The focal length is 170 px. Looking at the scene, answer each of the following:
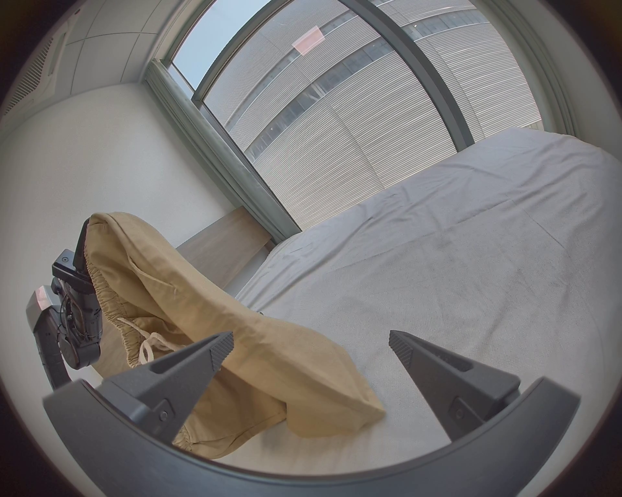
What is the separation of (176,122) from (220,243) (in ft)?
4.02

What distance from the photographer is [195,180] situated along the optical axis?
46.46 inches

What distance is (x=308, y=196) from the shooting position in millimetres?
1272

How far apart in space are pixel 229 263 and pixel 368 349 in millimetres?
1061

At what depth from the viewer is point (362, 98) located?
2.615 feet

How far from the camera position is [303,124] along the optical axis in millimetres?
1000

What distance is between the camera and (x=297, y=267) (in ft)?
2.54

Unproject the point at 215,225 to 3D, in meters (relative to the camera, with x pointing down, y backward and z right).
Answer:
(-0.175, -1.123, -0.690)

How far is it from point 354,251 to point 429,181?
48.9 centimetres

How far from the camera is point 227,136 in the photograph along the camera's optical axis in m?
1.20

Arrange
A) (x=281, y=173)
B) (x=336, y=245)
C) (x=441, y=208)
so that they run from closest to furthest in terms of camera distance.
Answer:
(x=441, y=208) → (x=336, y=245) → (x=281, y=173)

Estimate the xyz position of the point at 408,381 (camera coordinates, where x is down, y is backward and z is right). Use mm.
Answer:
(182, -175, 136)

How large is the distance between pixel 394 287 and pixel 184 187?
1499 mm

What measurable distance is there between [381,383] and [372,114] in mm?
1249

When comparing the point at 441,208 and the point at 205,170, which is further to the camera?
the point at 205,170

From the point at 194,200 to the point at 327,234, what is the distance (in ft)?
3.48

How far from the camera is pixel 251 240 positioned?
1.30 meters

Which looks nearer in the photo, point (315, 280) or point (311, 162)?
point (315, 280)

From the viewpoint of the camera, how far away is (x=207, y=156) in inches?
45.02

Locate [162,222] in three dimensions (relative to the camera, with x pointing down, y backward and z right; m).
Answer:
(-0.178, -0.884, -0.981)

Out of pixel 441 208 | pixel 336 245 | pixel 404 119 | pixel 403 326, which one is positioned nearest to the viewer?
pixel 403 326

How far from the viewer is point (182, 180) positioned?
1083 mm

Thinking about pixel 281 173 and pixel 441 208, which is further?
pixel 281 173
